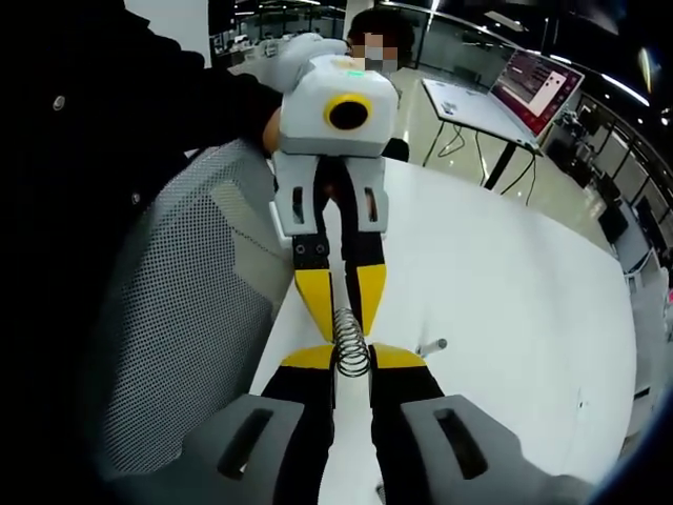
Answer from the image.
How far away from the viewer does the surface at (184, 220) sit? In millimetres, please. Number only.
171
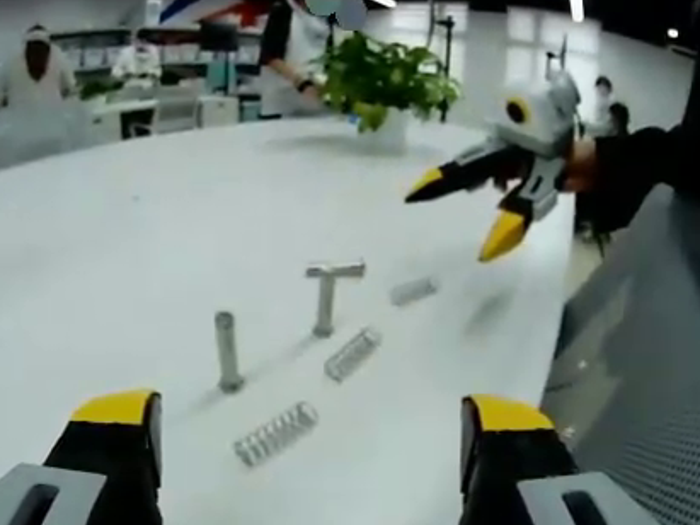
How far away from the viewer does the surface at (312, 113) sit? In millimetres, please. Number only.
1616
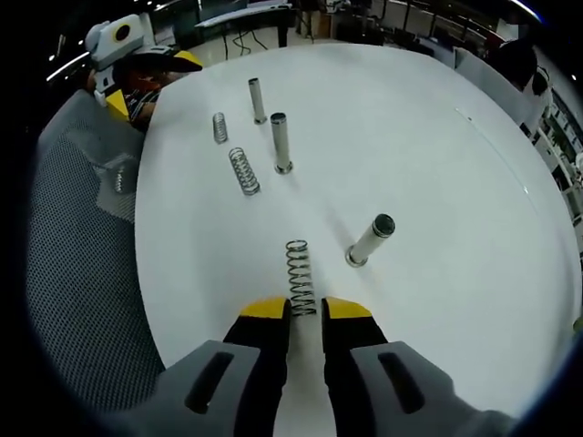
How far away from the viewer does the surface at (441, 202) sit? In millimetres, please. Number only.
157
